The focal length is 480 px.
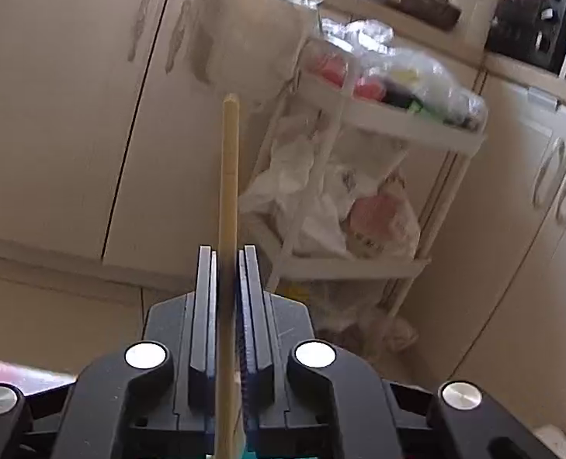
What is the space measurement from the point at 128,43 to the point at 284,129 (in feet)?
1.107

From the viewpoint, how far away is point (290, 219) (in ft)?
2.672

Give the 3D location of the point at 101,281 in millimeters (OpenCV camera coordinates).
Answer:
(-430, 137, 1090)

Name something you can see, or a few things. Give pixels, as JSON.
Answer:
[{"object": "wooden chopstick", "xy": [228, 180]}]

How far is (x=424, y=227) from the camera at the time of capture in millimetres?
1044

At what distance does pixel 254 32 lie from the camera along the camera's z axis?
0.730 m

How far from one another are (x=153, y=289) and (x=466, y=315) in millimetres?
737

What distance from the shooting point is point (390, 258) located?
954mm

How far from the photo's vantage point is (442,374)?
1056mm

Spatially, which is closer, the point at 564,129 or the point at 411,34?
the point at 564,129

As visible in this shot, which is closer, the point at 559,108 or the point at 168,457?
the point at 168,457

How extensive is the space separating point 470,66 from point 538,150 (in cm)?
29.4

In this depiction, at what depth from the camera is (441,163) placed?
100.7 centimetres

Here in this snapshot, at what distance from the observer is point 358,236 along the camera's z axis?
3.250 ft

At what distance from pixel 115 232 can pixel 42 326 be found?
0.268m

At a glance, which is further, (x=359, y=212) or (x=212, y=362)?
(x=359, y=212)

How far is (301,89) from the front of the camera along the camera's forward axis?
0.789m

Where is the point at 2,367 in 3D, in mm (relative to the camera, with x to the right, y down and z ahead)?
(-199, 112, 300)
